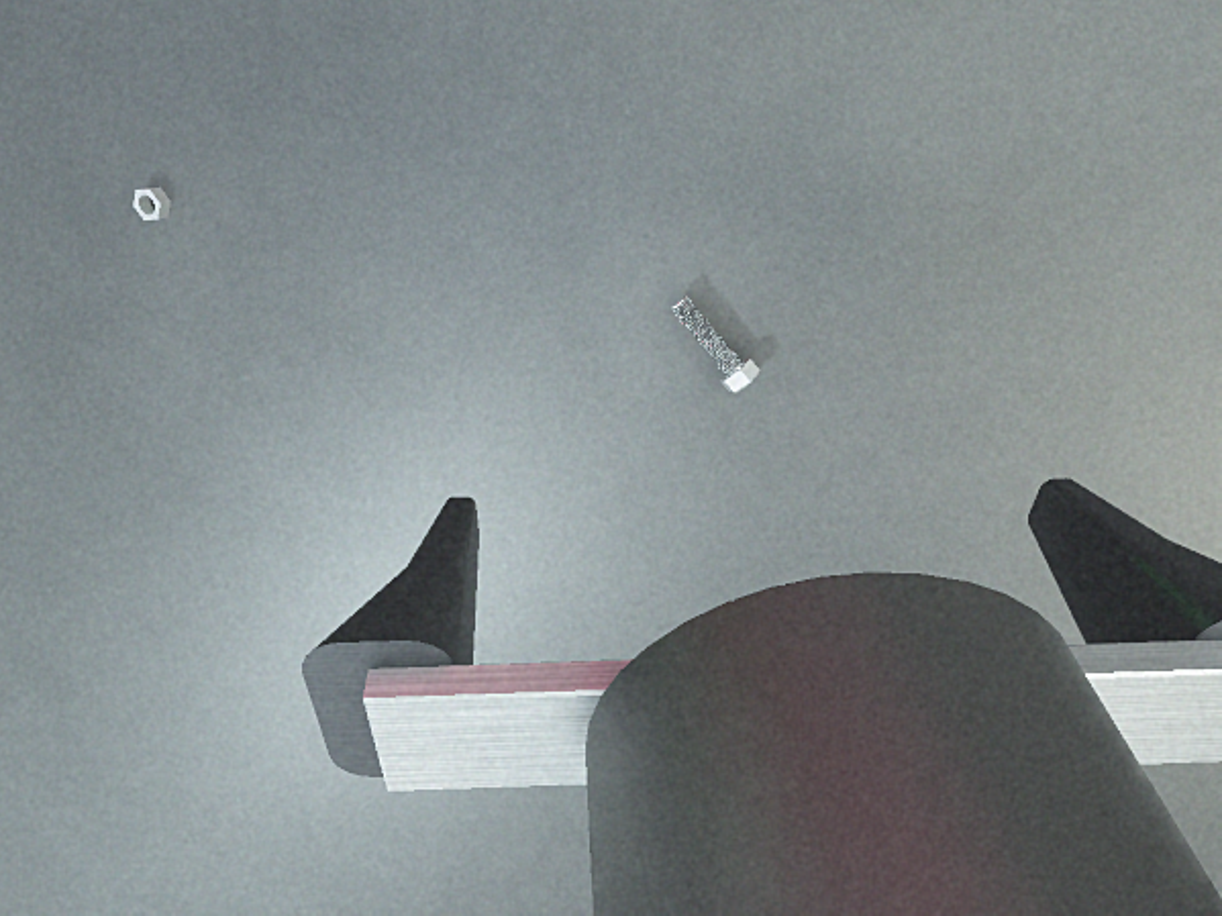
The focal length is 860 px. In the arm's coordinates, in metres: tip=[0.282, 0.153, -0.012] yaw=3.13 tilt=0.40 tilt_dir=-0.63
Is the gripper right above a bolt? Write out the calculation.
Bolt: at (717, 347)
Spot straight below the gripper: (791, 369)
Offset right in the image ≈ -0.019 m
Offset up in the image ≈ 0.007 m
Image right, in the arm's axes = (cos(yaw), sin(yaw)) = (cos(3.13), sin(3.13)) = (-1.000, 0.012)
Image up, in the arm's axes = (-sin(yaw), cos(yaw)) = (-0.012, -1.000)
Move = offset right × image right + offset up × image up = -0.019 × (-1.000, 0.012) + 0.007 × (-0.012, -1.000) = (0.019, -0.007) m
Goal = tip + move = (0.282, 0.153) + (0.019, -0.007) = (0.301, 0.146) m
Distance to move = √(0.019² + (-0.007)²) = 0.02025 m
Lined up (within 0.02 m)? 0.02025 ≥ 0.02, so no
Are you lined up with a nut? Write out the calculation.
Nut: at (145, 205)
Spot straight below the gripper: (791, 369)
Offset right in the image ≈ -0.209 m
Offset up in the image ≈ 0.039 m
Image right, in the arm's axes = (cos(yaw), sin(yaw)) = (cos(3.13), sin(3.13)) = (-1.000, 0.012)
Image up, in the arm's axes = (-sin(yaw), cos(yaw)) = (-0.012, -1.000)
Move = offset right × image right + offset up × image up = -0.209 × (-1.000, 0.012) + 0.039 × (-0.012, -1.000) = (0.209, -0.042) m
Goal = tip + move = (0.282, 0.153) + (0.209, -0.042) = (0.491, 0.111) m
Distance to move = √(0.209² + (-0.042)²) = 0.213 m
Lined up (within 0.02 m)? 0.213 ≥ 0.02, so no
